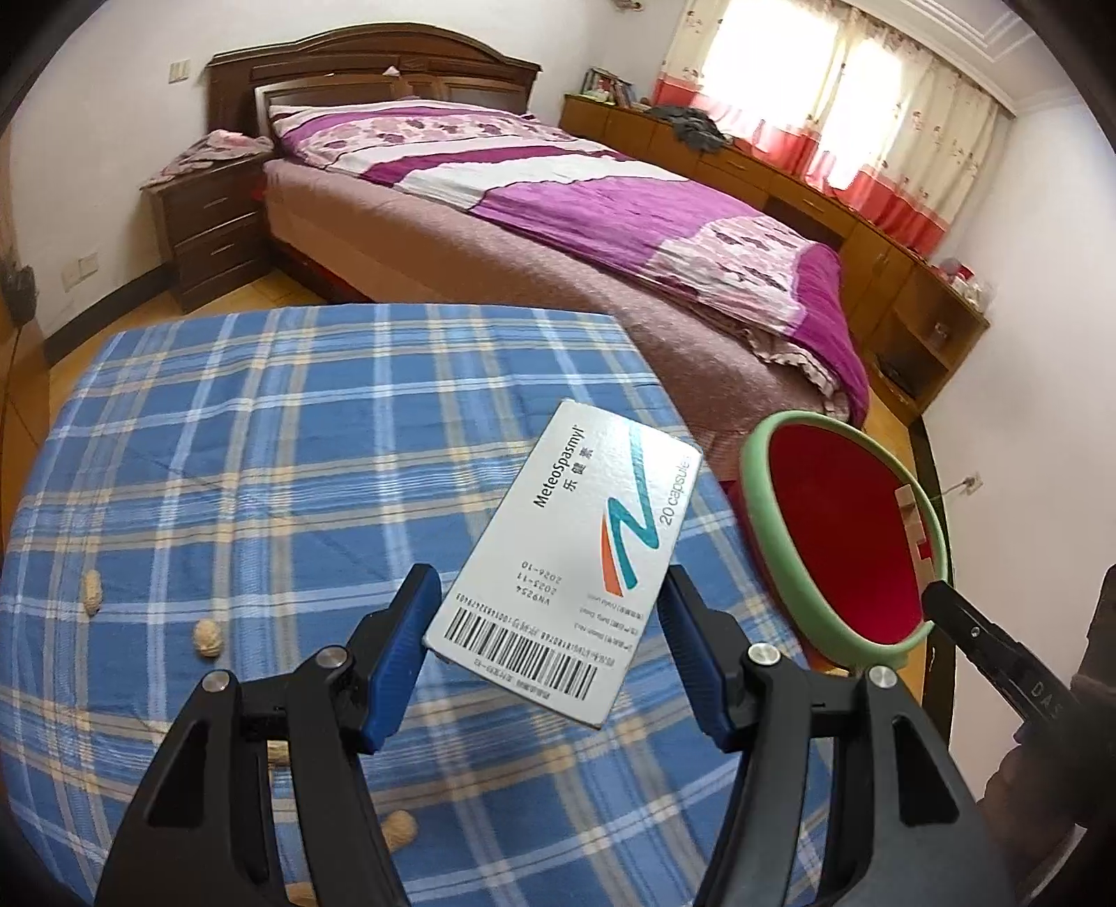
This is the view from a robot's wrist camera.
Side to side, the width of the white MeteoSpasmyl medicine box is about 2 inches.
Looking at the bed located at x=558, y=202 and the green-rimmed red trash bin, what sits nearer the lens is the green-rimmed red trash bin.
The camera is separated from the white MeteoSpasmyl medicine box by 4 inches.
